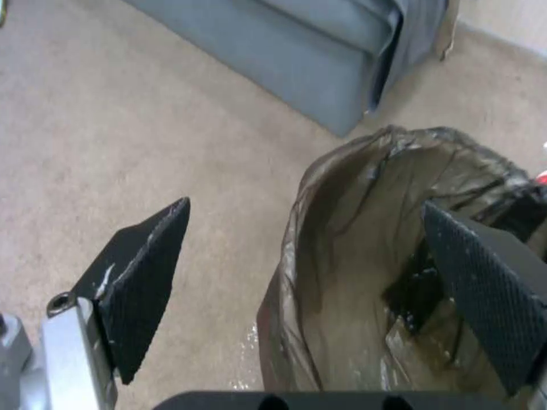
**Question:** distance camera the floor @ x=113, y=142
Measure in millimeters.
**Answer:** The distance from the camera to the floor @ x=113, y=142 is 607 mm.

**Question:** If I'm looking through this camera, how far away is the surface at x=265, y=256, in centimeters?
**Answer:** Relative to the camera, the surface at x=265, y=256 sits at a depth of 49.9 cm.

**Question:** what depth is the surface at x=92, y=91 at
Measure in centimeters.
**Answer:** The camera is separated from the surface at x=92, y=91 by 69.0 cm.

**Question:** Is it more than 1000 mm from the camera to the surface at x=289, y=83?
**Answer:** No

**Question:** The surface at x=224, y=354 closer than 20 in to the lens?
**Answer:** Yes

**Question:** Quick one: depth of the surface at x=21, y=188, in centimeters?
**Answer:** The surface at x=21, y=188 is at a depth of 52.8 cm.

